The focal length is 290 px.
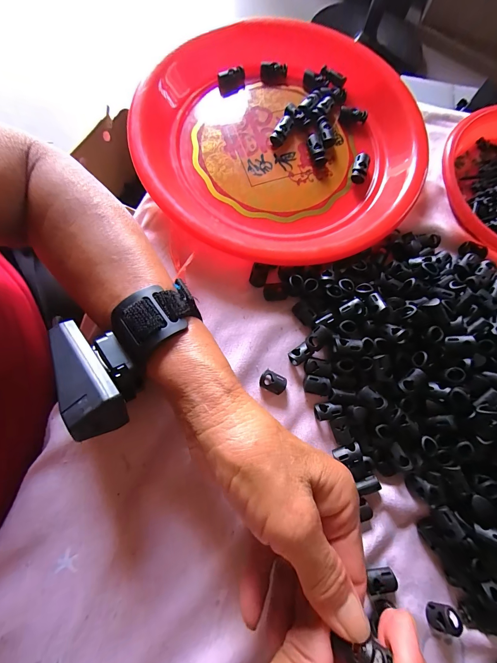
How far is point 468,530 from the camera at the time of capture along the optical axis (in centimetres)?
18.8

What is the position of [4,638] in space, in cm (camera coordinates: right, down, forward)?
(-14.4, 18.2, 17.8)

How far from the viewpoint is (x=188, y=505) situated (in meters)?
0.204

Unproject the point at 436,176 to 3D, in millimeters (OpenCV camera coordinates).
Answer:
(184, -152, 276)

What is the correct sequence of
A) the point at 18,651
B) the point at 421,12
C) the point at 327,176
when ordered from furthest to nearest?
the point at 421,12 > the point at 327,176 > the point at 18,651

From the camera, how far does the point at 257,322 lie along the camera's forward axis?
9.35 inches

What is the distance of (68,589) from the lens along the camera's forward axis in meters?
0.187

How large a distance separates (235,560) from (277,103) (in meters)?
0.396

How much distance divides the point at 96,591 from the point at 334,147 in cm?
39.6

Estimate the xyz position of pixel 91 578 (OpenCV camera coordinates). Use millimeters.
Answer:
(-99, 157, 189)

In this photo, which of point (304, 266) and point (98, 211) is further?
point (304, 266)

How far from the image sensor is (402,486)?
207mm

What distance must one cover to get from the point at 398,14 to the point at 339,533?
4.738ft

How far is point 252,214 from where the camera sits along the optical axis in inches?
10.31

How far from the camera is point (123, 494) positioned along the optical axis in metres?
0.203

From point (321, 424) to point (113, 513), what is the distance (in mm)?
158

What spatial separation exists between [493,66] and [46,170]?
1525 mm

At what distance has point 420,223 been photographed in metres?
0.259

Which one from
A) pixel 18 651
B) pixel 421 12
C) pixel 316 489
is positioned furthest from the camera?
pixel 421 12

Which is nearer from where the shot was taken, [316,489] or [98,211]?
[316,489]

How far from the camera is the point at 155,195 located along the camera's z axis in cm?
23.5

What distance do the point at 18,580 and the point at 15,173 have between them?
25.4 cm
